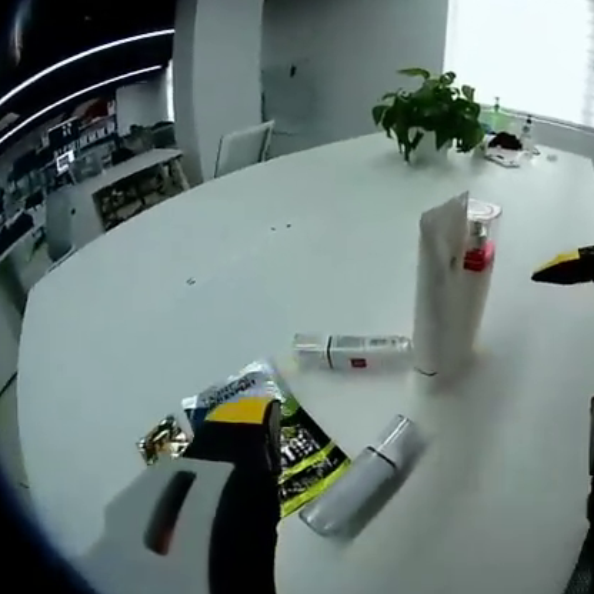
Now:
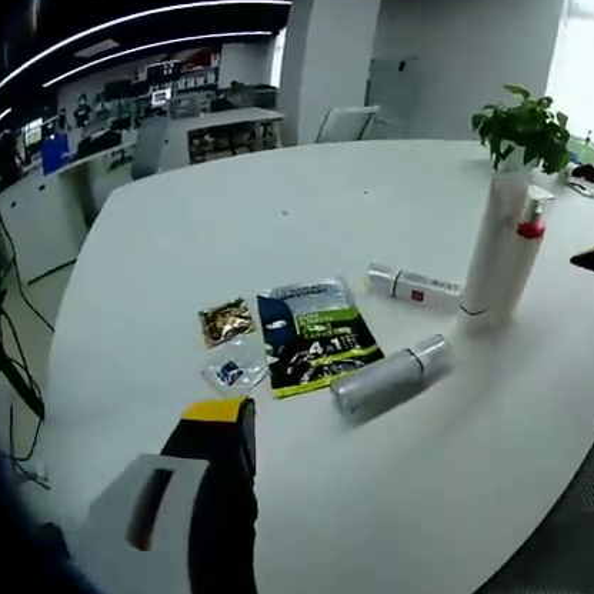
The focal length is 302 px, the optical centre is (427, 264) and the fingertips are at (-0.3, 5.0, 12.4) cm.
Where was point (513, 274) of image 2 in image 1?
[466, 316]
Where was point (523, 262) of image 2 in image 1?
[475, 298]
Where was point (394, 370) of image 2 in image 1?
[364, 476]
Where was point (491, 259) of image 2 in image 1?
[439, 309]
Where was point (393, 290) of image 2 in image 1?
[328, 362]
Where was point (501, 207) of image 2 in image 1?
[440, 250]
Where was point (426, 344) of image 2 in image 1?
[388, 432]
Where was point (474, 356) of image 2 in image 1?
[444, 419]
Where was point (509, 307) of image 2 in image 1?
[467, 346]
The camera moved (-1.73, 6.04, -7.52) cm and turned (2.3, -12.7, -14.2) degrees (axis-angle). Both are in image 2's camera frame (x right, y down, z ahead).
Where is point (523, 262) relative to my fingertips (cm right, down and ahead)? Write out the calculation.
Match in image 1: (475, 298)
Lens distortion: small
Without the rotation = (475, 298) rotated by (-2.3, 12.7, 14.2) degrees = (535, 333)
Disparity in y = 333 - 262 = 71 px
Pixels from centre = 333 - 264 = 69 px
Depth = (focal length * move down - pixels from centre * move ahead) / disparity = (302 * 6.04 - 69 * (-7.52)) / 71 = (1824.08 - (-518.88)) / 71 = 2342.96 / 71 = 33.0 cm
Right of the camera ~ 10.8 cm
Down from the camera ~ -0.3 cm
Offset = (right, down, depth) - fingertips = (10.8, -0.3, 33.0) - (-0.3, 5.0, 12.4) = (11.1, -5.3, 20.6) cm
Between the fingers? no
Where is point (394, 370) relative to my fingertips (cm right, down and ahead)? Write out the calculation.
Match in image 1: (364, 476)
Lens distortion: too large to triangulate
Depth by eye ~ 25.5 cm
Right of the camera ~ -2.9 cm
Down from the camera ~ 9.4 cm
Offset = (right, down, depth) - fingertips = (-2.9, 9.4, 25.5) - (-0.3, 5.0, 12.4) = (-2.6, 4.4, 13.1) cm
Between the fingers? no
